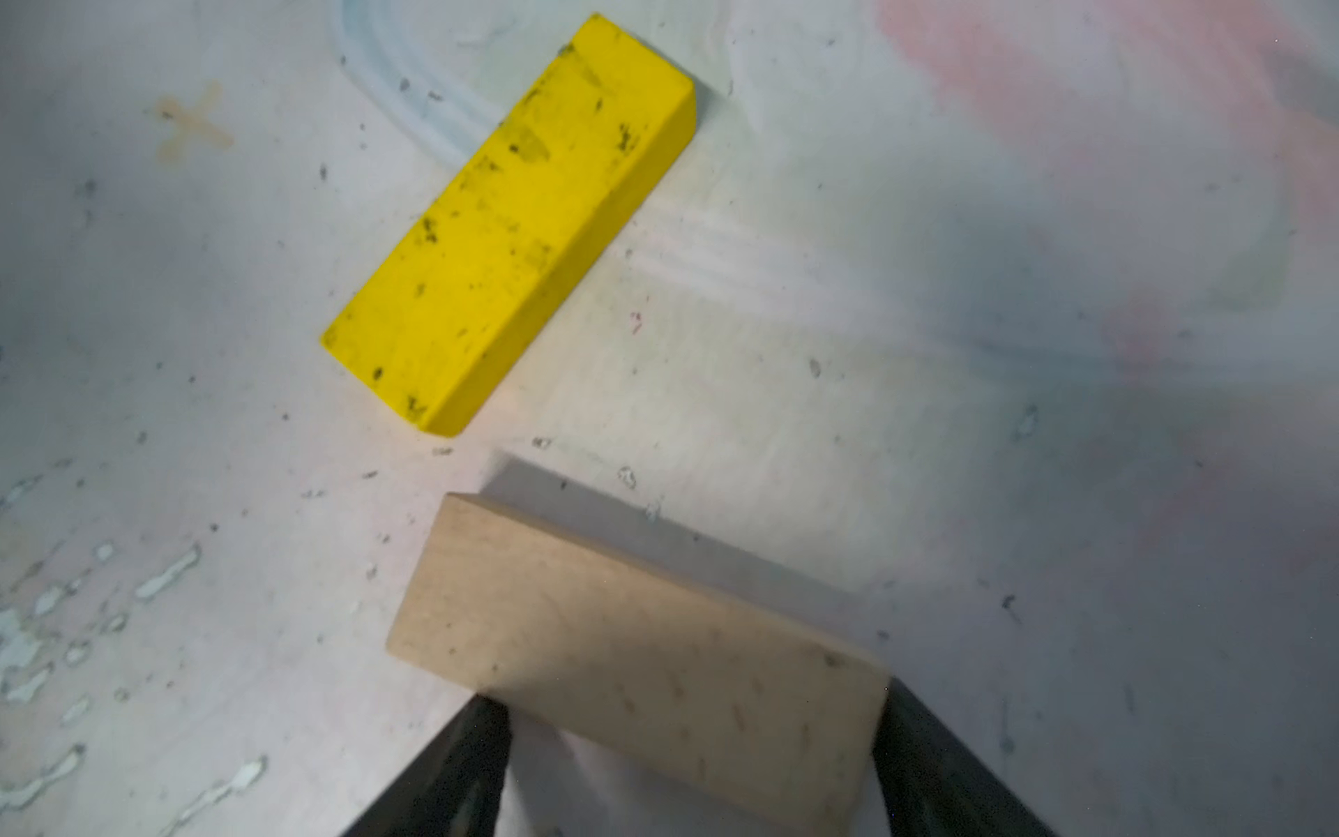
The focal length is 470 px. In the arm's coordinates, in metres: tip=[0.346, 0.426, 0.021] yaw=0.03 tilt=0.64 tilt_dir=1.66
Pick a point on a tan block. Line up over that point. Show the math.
Tan block: pixel (638, 651)
Spot straight below the gripper: (677, 700)
Error right in the picture ≈ -0.007 m
Error up in the picture ≈ 0.012 m
Picture right, in the arm's axes = (cos(yaw), sin(yaw)) = (cos(0.03), sin(0.03)) = (1.000, 0.030)
Picture up, in the arm's axes = (-sin(yaw), cos(yaw)) = (-0.030, 1.000)
Move = error right × picture right + error up × picture up = -0.007 × (1.000, 0.030) + 0.012 × (-0.030, 1.000) = (-0.007, 0.012) m
Target = tip + move = (0.346, 0.426) + (-0.007, 0.012) = (0.339, 0.438) m
Length of the move = √((-0.007)² + 0.012²) = 0.014 m
Lined up already (within 0.02 m)? 0.014 < 0.02, so yes
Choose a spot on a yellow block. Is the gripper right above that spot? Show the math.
Yellow block: pixel (507, 225)
Spot straight below the gripper: (677, 700)
Error right in the picture ≈ -0.037 m
Error up in the picture ≈ 0.091 m
Picture right, in the arm's axes = (cos(yaw), sin(yaw)) = (cos(0.03), sin(0.03)) = (1.000, 0.030)
Picture up, in the arm's axes = (-sin(yaw), cos(yaw)) = (-0.030, 1.000)
Move = error right × picture right + error up × picture up = -0.037 × (1.000, 0.030) + 0.091 × (-0.030, 1.000) = (-0.040, 0.090) m
Target = tip + move = (0.346, 0.426) + (-0.040, 0.090) = (0.306, 0.516) m
Length of the move = √((-0.040)² + 0.090²) = 0.098 m
Lined up (within 0.02 m)? 0.098 ≥ 0.02, so no
